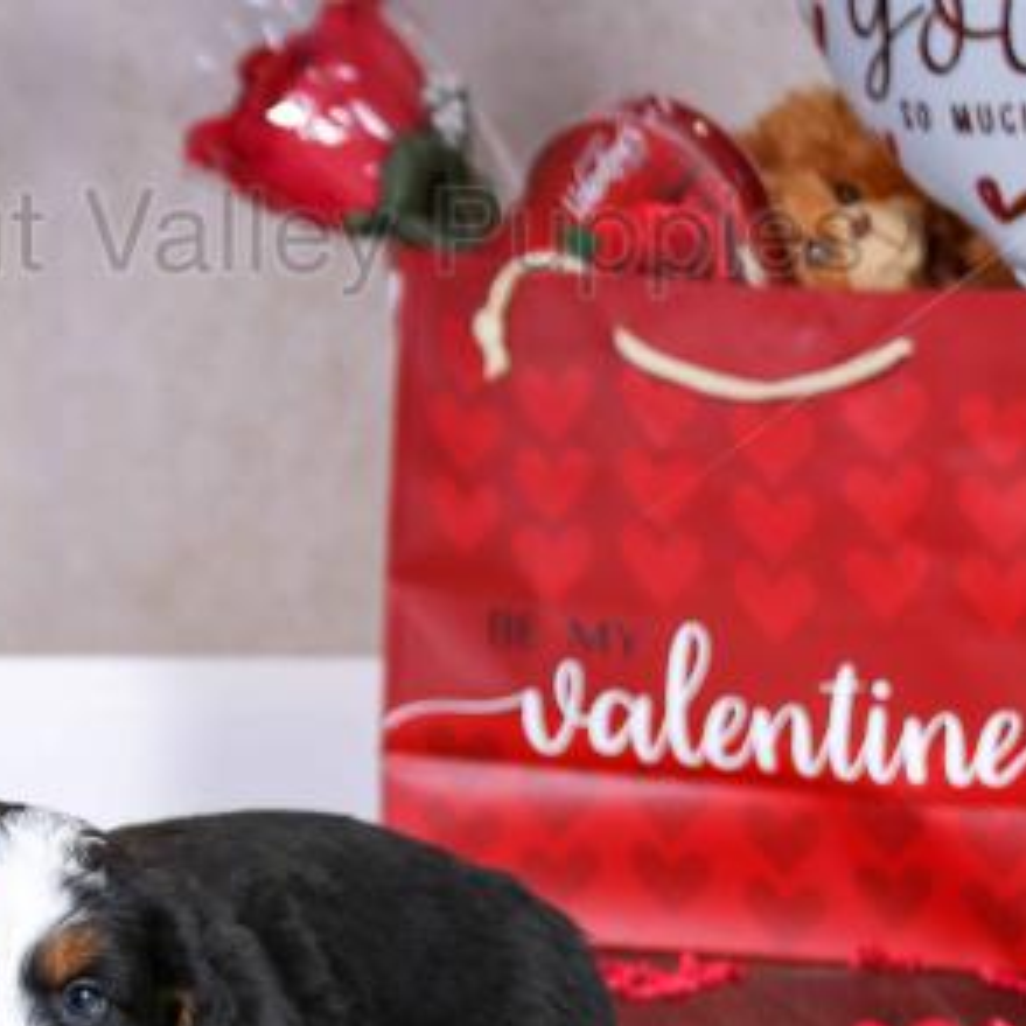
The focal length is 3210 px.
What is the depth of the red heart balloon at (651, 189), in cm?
330.7
